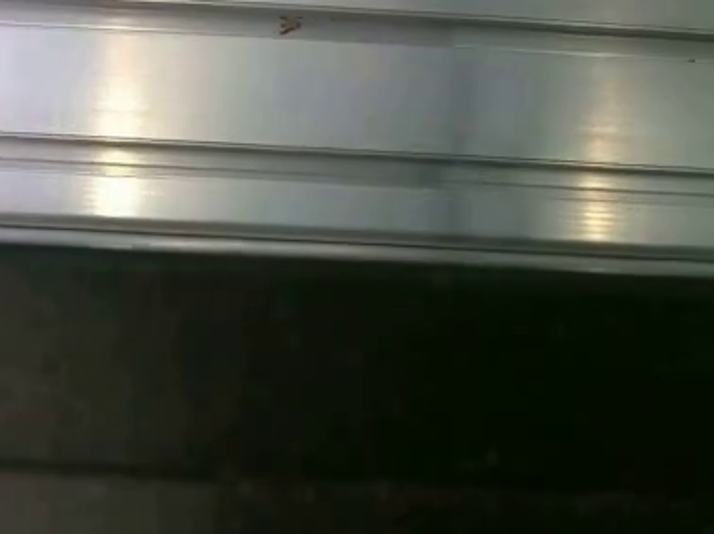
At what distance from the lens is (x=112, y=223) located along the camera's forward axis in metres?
0.20

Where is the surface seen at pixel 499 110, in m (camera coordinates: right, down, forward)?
(0.040, -0.044, 0.211)

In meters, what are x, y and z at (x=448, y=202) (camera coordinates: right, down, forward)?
(0.025, -0.018, 0.207)

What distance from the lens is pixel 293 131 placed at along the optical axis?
20.9 centimetres

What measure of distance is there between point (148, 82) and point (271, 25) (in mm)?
38

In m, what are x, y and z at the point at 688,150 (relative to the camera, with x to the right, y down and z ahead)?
(0.093, -0.033, 0.213)

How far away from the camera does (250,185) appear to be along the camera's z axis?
0.20 m

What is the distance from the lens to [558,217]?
0.685ft

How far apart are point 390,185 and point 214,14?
0.07 metres

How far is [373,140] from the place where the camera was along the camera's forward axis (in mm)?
209

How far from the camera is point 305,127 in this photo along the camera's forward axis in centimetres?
20.9

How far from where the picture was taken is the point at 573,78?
0.21 m

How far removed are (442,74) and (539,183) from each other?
4.1cm

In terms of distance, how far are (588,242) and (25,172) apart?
156 mm

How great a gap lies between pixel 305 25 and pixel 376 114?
33mm

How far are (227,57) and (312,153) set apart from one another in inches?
1.45

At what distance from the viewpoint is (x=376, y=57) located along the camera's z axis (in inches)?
8.30

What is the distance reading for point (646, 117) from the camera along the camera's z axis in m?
0.21
